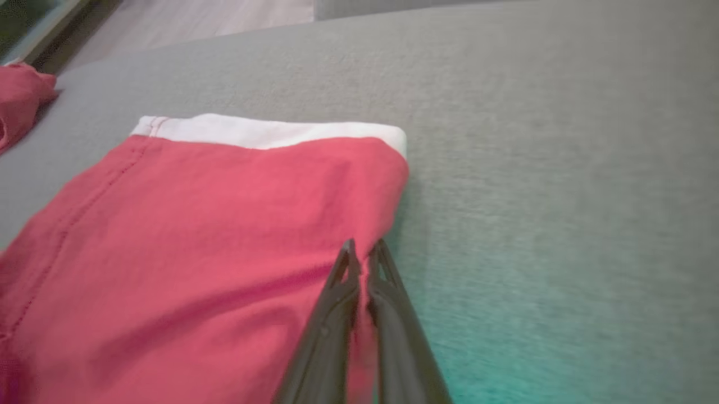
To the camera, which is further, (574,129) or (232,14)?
(232,14)

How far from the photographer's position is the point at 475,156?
5.28 inches

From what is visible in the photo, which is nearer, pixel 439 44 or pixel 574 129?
pixel 574 129

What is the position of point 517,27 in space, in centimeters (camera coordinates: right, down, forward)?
(10.1, -12.6, 17.2)

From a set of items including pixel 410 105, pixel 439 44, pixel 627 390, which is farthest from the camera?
pixel 439 44

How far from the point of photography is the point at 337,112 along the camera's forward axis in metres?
0.17

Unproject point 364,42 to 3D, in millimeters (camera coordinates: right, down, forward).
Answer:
(3, -136, 203)

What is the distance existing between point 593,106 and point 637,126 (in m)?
0.02

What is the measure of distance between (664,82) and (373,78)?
0.15 m

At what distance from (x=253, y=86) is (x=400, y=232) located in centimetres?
17.1

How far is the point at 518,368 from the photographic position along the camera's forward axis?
97mm

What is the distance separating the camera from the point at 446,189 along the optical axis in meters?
0.13

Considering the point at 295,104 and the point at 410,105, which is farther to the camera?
the point at 295,104

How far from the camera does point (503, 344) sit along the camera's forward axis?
10.1 centimetres

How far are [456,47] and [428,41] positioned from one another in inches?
0.86

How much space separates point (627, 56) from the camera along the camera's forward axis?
0.14 meters

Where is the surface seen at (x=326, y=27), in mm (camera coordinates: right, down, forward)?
(-28, -166, 230)

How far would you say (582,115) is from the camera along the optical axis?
0.13 meters

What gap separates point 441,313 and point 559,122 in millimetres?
108

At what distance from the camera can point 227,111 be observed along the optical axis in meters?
0.20

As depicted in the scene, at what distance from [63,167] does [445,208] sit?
339 mm

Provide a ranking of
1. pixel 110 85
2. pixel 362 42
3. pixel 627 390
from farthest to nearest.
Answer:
pixel 110 85, pixel 362 42, pixel 627 390

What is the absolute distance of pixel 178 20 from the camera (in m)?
1.23
